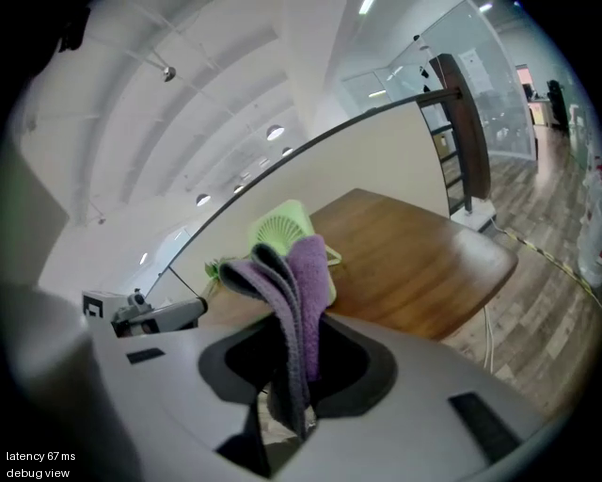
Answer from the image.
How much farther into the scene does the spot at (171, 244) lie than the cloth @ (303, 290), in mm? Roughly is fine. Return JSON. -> {"value_mm": 4491}
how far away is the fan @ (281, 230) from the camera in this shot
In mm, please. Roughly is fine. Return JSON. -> {"value_mm": 197}
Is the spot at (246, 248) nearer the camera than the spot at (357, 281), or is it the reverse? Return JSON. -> {"value": "spot at (357, 281)"}
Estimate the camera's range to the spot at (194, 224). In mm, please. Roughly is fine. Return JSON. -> {"value_mm": 5004}
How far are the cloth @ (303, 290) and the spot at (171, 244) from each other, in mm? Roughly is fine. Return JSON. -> {"value_mm": 7002}
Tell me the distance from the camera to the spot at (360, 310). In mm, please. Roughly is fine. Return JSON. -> {"value_mm": 169}
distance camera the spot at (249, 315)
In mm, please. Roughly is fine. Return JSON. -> {"value_mm": 299}
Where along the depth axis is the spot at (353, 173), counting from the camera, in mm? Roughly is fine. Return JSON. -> {"value_mm": 580}
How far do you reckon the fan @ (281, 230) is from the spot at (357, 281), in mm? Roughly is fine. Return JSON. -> {"value_mm": 141}
